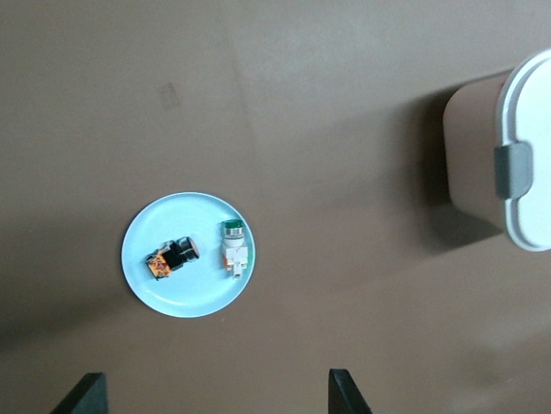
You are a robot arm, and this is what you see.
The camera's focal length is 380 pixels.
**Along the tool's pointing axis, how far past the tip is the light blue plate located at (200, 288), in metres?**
0.388 metres.

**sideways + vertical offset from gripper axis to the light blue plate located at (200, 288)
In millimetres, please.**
Left 55 millimetres and down 48 millimetres.

